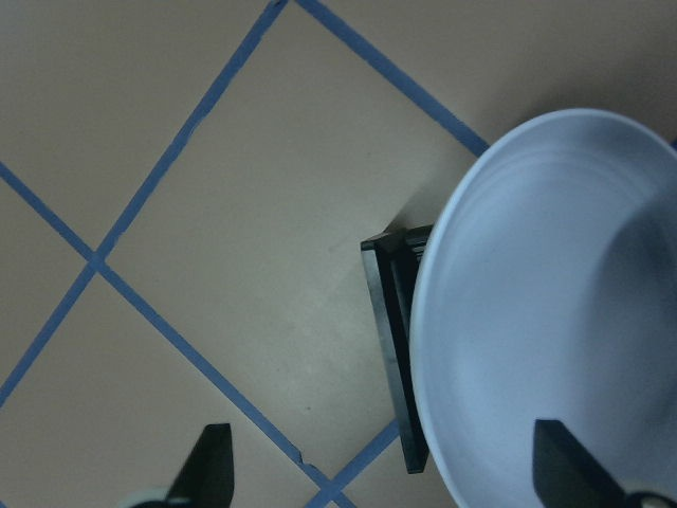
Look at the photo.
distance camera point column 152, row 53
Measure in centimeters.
32.2 cm
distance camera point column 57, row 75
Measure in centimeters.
34.2 cm
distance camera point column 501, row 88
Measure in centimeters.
27.2 cm
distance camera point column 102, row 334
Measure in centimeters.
36.2 cm
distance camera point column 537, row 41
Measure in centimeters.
26.5 cm
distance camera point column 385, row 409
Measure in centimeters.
31.6 cm
